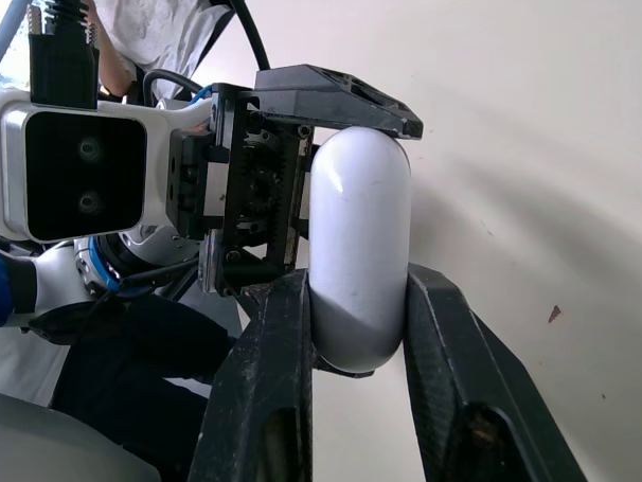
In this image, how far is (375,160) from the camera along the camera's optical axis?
80 mm

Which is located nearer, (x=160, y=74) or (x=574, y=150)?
(x=574, y=150)

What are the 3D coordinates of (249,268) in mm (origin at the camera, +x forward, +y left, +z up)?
(152, 26, -10)

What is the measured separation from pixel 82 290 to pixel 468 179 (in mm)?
285

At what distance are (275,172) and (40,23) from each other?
8.7 cm

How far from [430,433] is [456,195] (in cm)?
16.3

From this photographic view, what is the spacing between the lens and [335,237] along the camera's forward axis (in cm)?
8.0

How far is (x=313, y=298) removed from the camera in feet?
0.275

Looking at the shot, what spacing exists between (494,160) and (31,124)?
0.625 ft

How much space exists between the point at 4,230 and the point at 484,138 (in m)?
0.208

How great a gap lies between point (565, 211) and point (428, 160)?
82 millimetres

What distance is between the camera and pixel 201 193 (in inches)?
5.49

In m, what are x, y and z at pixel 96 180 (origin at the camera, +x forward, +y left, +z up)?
(0.137, 0.075, 0.020)

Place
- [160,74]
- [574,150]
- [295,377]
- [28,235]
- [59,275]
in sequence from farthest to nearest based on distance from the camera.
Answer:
[59,275], [160,74], [574,150], [28,235], [295,377]

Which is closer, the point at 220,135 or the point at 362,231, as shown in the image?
the point at 362,231

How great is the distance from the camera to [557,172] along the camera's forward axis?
0.179 metres

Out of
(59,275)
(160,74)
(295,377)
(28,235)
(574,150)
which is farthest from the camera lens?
(59,275)

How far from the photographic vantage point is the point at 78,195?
0.134 meters

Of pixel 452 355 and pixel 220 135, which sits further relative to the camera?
pixel 220 135

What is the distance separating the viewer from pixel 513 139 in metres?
0.201

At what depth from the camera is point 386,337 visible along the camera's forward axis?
0.081 m

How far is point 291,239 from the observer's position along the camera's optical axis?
161mm

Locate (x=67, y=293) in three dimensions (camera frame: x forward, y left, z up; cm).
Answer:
(31.1, 19.2, -4.0)
